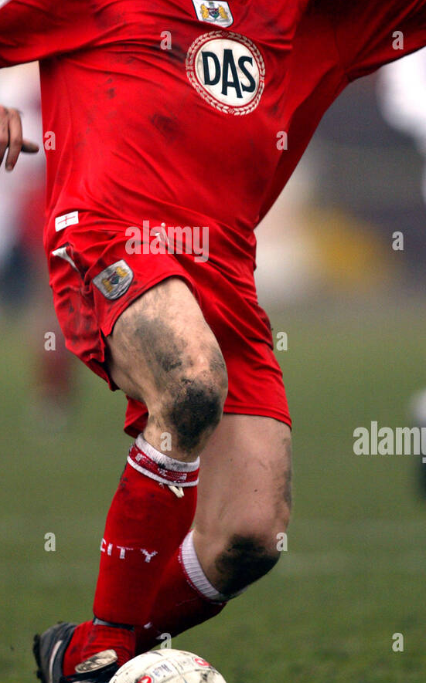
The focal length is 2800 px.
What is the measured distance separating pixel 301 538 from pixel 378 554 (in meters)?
0.81

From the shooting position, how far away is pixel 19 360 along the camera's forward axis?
3053cm

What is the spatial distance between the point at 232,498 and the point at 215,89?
100 cm

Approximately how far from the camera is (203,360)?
19.6 ft

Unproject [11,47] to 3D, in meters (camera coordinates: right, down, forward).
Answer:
(-0.50, -0.74, 6.99)

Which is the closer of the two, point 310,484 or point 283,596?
point 283,596

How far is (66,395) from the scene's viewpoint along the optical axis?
21359 mm

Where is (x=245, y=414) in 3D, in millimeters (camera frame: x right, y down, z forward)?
(81, 184, 7000)

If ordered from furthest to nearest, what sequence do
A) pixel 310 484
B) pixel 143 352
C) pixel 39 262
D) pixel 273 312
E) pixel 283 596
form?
1. pixel 273 312
2. pixel 39 262
3. pixel 310 484
4. pixel 283 596
5. pixel 143 352

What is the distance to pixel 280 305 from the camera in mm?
39676

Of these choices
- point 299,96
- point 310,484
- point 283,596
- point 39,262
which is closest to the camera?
point 299,96

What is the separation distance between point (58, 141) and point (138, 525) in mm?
1232

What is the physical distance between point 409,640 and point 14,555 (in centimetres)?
341

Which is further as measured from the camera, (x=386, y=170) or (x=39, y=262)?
(x=386, y=170)

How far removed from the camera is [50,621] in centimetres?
963

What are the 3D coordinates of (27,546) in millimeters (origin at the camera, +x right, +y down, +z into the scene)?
(-834, 921, 12583)

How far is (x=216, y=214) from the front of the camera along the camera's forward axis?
6.85m

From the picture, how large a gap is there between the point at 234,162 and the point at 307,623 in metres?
3.24

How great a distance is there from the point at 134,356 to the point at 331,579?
17.6 ft

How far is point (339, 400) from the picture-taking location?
22.1m

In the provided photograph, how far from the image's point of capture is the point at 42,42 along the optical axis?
6.99m

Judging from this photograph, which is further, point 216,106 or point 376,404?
point 376,404

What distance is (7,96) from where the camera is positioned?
2353cm
